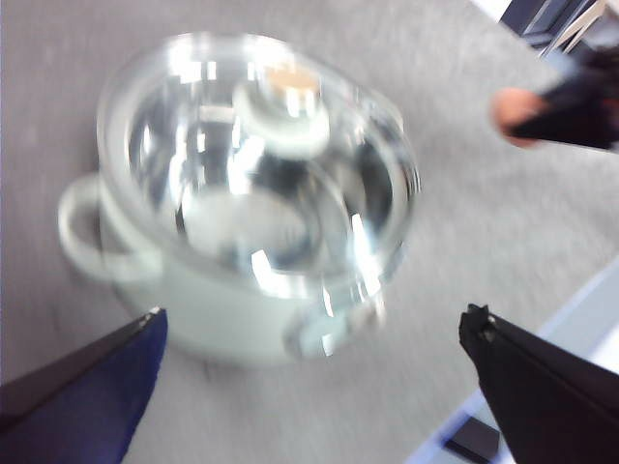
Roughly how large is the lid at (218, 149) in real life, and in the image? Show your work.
True span ≈ 23.9 cm
Edge pixels: (98, 109), (410, 213)
Span in pixels = √((410 - 98)² + (213 - 109)²) = 329 px
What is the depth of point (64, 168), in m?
0.43
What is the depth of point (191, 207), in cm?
43.4
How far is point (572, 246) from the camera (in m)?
0.60
